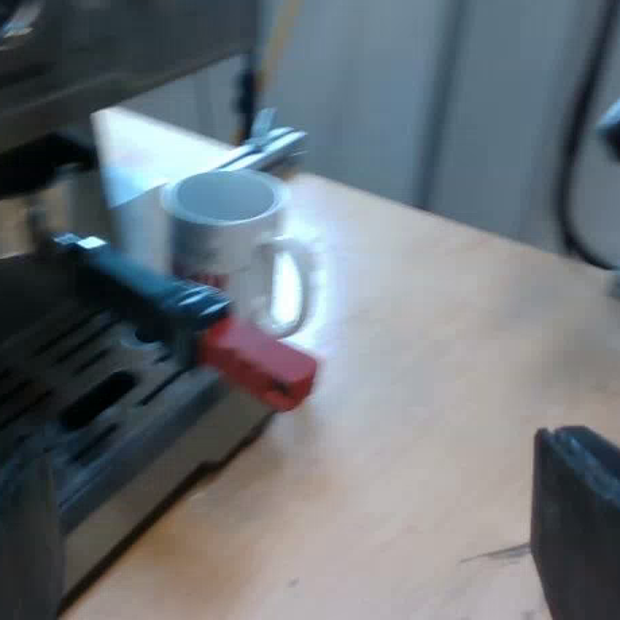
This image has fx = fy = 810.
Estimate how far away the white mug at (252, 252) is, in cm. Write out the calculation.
True size ~ 9.5 cm
Endpoints: (171, 265), (306, 245)
Apparent size = sqrt((306 - 171)**2 + (265 - 245)**2) = 136 px
Depth = focal length * true size / apparent size = 810 * 9.5 / 136 = 56.6 cm
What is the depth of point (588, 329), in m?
0.60
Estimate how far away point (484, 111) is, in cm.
126.4
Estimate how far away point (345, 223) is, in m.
0.73
